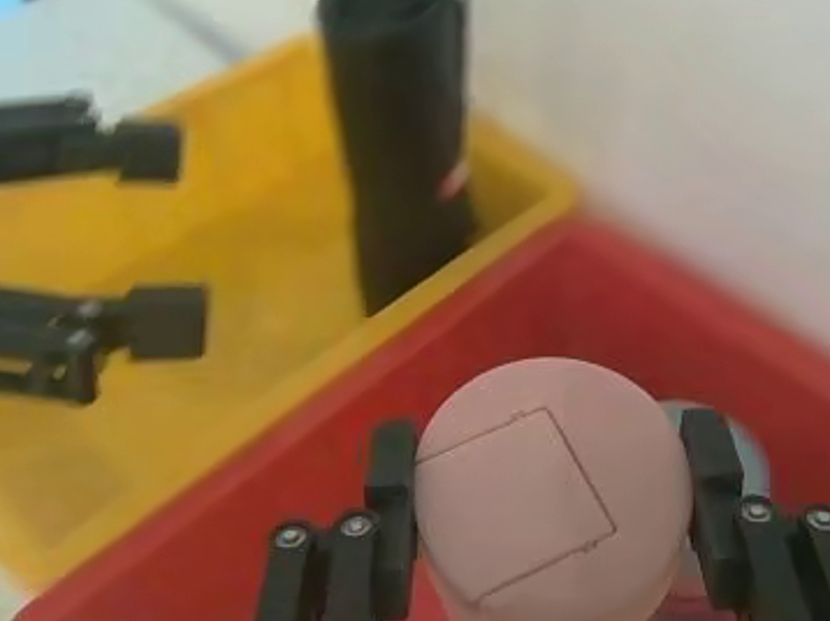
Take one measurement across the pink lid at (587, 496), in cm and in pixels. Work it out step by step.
True size ≈ 4.5 cm
Edges: (418, 503), (689, 492)
Size in the image = √((689 - 418)² + (503 - 492)²) = 271 px
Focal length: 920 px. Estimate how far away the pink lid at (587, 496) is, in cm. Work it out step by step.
Distance from the camera = focal length × true size / size in the image = 920 × 4.5 / 271 = 15.3 cm
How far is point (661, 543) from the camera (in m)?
0.15
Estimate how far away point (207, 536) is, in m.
0.28
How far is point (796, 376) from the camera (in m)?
0.31
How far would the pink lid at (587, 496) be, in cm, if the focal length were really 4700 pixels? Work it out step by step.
Distance from the camera = focal length × true size / size in the image = 4700 × 4.5 / 271 = 78.0 cm
